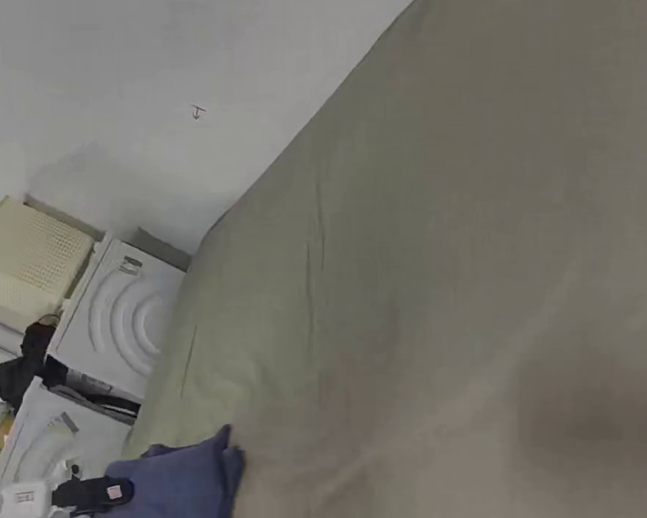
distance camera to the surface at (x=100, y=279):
52.6 inches
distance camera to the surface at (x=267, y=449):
16.0 inches
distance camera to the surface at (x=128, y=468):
19.0 inches
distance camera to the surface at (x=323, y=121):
37.5 inches
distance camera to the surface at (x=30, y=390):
38.9 inches
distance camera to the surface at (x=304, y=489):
12.7 inches
